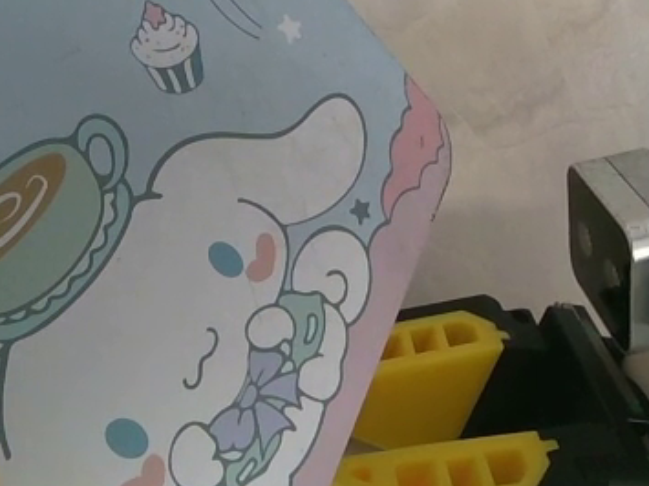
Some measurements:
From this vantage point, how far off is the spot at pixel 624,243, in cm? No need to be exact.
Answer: approx. 17 centimetres
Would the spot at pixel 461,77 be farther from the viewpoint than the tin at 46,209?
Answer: yes
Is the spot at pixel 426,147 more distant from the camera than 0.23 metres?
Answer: no
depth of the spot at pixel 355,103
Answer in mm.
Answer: approx. 158 millimetres
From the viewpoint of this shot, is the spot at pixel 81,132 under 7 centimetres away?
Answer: no
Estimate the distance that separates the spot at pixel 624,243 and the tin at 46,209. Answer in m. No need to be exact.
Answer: approx. 0.13 metres
